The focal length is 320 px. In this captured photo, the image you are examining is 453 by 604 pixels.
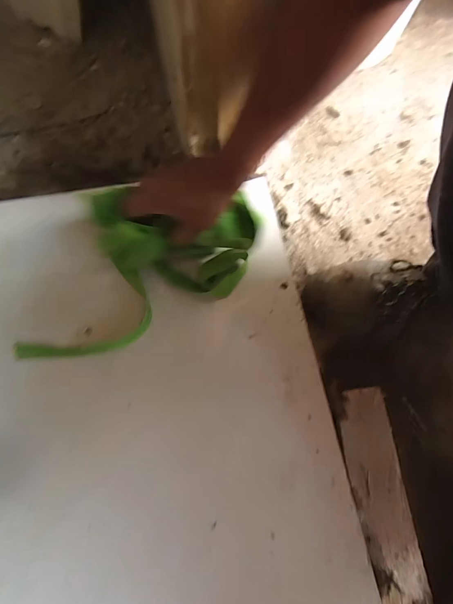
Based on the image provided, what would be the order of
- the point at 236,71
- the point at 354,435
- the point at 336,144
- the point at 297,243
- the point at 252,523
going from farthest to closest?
1. the point at 336,144
2. the point at 297,243
3. the point at 354,435
4. the point at 252,523
5. the point at 236,71

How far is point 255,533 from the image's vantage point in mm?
348

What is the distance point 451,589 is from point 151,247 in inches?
20.46

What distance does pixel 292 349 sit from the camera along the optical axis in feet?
1.343

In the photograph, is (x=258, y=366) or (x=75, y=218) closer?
(x=258, y=366)

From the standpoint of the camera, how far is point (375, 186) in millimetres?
569

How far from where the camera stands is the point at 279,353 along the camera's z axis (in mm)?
408

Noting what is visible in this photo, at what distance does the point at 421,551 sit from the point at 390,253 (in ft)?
1.343

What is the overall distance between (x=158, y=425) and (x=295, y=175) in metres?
0.459

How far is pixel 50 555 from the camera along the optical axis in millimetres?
337

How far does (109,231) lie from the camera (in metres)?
0.359

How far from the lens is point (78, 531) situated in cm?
34.1

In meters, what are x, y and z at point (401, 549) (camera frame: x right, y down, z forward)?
(0.213, 0.301, 0.390)

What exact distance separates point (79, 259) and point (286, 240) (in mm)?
309

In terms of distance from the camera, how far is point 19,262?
0.435 meters

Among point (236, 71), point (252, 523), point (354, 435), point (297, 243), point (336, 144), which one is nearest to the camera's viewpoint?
point (236, 71)

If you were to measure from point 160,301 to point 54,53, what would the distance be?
575 mm

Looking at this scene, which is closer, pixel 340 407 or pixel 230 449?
pixel 230 449

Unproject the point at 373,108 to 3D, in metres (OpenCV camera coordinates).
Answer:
(0.286, -0.376, 0.624)

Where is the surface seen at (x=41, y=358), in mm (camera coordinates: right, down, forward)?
(-227, 69, 395)

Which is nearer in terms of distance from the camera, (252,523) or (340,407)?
(252,523)

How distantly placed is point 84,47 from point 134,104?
0.193m

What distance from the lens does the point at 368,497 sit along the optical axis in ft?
1.314
